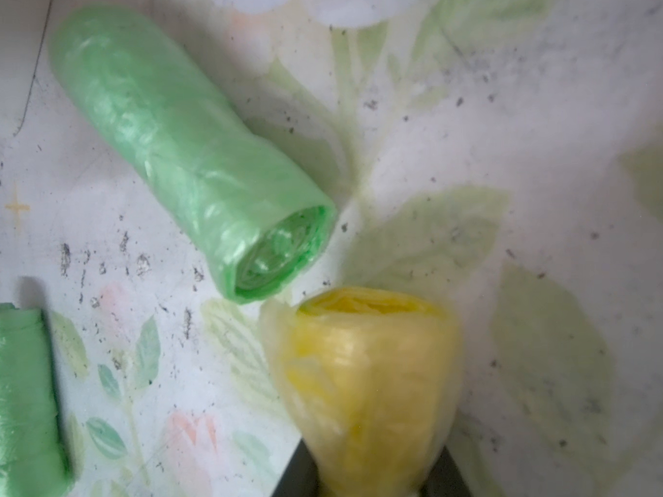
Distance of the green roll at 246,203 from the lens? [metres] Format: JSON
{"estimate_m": 0.081}
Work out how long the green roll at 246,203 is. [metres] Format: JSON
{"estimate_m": 0.105}
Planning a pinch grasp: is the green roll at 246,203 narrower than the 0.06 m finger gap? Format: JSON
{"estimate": true}
